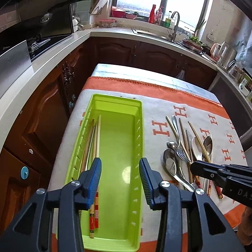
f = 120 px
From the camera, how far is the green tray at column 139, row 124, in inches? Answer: approx. 9.7 inches
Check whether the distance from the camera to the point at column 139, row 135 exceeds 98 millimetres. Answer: yes
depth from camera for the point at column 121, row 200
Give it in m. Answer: approx. 0.181 metres
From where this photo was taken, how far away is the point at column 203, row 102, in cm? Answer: approx. 43.9 centimetres
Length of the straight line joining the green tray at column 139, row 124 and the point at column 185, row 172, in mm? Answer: approx. 154 millimetres
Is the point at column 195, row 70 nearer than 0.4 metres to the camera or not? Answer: no
